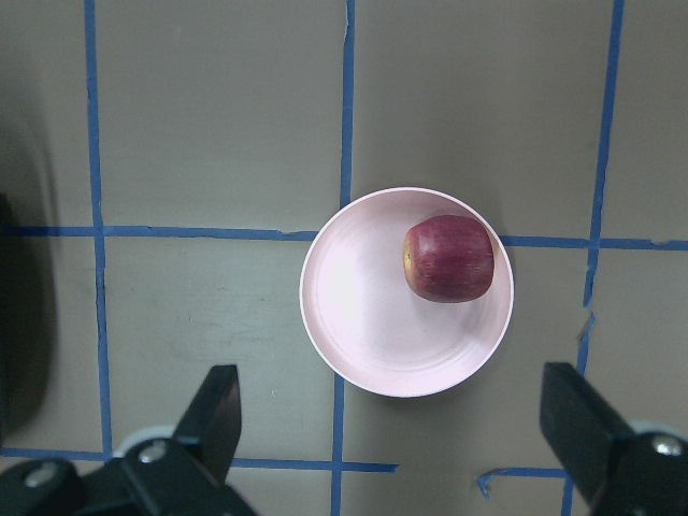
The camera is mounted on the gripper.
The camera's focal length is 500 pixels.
Should you shift left or right to be lined up with the bowl at 400,344?
Right
Give the straight-line distance between the apple at 447,249 and the tool tip. Round it. Say it as you would aloud.
Twenty-six centimetres
I'd like the distance from the camera to the bowl at 400,344. Round it. Say it as you would aloud.
Forty-nine centimetres
